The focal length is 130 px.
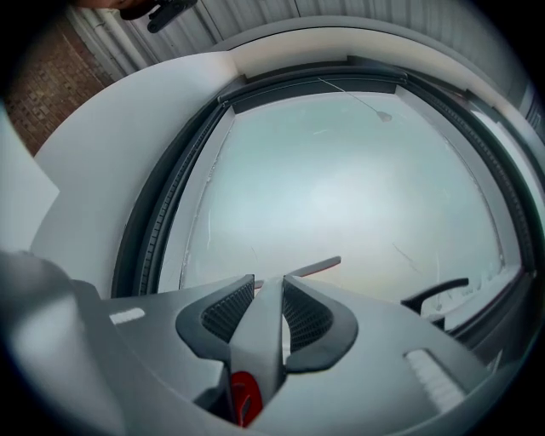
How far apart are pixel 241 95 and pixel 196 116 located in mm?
218

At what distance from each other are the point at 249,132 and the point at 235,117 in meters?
0.224

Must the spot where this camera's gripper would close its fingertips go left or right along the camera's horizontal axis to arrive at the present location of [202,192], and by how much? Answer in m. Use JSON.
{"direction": "left", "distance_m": 0.172}

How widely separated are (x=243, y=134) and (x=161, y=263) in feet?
1.454

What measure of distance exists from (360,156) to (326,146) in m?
0.081

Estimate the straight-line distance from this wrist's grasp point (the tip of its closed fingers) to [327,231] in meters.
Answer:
0.126

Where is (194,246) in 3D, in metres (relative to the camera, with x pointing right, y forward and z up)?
(-0.164, 0.251, -0.072)

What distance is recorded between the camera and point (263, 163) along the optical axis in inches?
11.81

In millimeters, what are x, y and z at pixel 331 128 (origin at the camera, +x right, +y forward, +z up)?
(167, 292, 232)

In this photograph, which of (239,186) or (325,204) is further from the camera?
(239,186)

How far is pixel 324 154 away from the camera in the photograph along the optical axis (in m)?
0.257

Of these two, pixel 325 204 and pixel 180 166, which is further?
pixel 180 166

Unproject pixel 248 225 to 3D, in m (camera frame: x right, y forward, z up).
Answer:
(-0.041, 0.234, -0.022)

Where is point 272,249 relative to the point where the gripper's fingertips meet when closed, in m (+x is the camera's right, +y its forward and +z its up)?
(0.011, 0.093, -0.005)

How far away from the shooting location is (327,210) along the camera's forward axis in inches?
7.89

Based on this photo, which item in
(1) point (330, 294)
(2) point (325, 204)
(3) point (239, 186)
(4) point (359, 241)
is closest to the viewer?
(1) point (330, 294)

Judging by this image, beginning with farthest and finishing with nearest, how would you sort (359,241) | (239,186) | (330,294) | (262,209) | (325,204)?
1. (239,186)
2. (262,209)
3. (325,204)
4. (359,241)
5. (330,294)

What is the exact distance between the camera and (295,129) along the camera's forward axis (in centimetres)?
32.9

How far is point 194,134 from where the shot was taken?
33.3 centimetres

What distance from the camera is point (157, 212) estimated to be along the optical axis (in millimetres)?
208

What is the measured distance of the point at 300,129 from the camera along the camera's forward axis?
324 mm

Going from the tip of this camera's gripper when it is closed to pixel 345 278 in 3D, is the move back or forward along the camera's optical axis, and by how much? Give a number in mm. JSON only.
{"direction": "forward", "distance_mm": 43}

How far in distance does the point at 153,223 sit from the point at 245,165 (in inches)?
9.70

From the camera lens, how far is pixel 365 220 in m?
0.173

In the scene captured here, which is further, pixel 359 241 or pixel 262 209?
pixel 262 209

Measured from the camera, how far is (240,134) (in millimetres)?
414

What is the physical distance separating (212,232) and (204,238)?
0.022 meters
